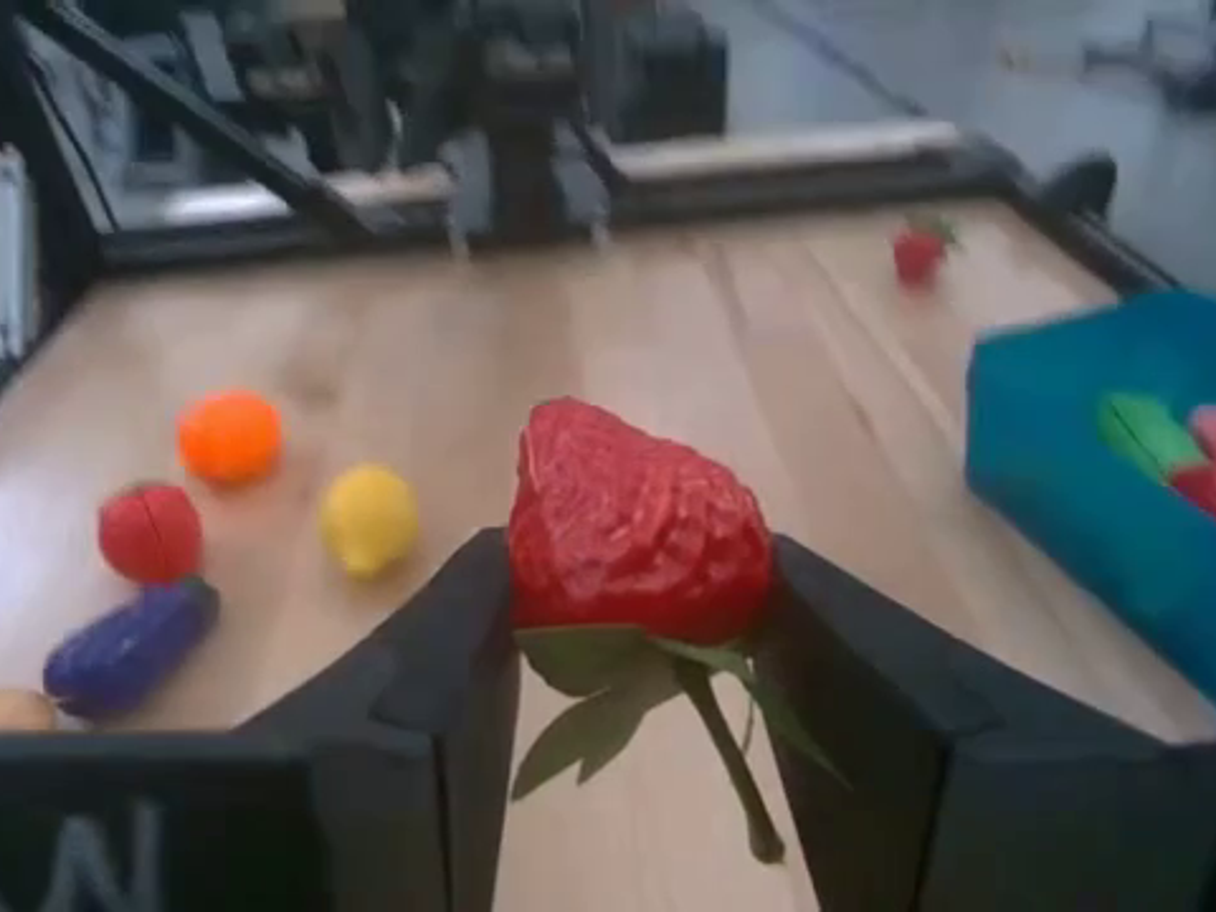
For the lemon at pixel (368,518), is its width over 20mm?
yes
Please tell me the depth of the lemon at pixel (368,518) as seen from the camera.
35.2cm
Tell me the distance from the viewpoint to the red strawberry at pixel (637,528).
8.7cm
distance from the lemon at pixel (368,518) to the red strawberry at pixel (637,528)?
27.9cm
